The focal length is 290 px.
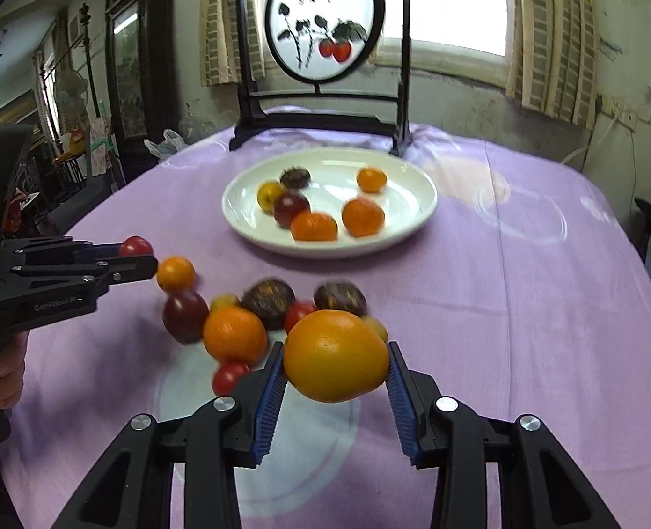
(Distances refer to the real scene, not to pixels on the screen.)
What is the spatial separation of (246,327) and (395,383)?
0.389 feet

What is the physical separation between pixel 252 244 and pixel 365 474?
244 millimetres

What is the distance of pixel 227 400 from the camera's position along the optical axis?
2.91 inches

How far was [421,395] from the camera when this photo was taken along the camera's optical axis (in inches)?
3.05

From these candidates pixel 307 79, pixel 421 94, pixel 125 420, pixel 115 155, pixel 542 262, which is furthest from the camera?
pixel 115 155

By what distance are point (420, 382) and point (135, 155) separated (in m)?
1.971

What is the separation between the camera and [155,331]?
0.730 feet

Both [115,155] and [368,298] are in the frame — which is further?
[115,155]

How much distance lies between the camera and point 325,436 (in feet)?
0.519

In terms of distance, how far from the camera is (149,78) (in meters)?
1.063

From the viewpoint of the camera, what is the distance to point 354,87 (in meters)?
1.005

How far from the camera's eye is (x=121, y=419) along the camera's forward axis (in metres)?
0.158

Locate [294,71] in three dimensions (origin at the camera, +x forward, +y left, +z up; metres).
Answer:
(0.497, 0.068, 0.396)

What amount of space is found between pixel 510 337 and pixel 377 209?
172 mm

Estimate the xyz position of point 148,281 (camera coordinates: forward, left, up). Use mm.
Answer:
(271, 192, -16)

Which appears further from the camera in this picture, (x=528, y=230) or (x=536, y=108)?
(x=536, y=108)

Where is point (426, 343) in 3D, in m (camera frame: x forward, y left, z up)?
(0.206, -0.077, -0.060)

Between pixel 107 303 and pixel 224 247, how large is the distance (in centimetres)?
15.3

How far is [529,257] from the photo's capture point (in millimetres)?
264

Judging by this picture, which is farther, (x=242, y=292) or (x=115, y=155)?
(x=115, y=155)

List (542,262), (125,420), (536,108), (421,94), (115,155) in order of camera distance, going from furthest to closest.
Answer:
(115,155) → (421,94) → (536,108) → (542,262) → (125,420)

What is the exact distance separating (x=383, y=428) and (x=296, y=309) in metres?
0.102

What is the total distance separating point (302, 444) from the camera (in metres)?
0.155
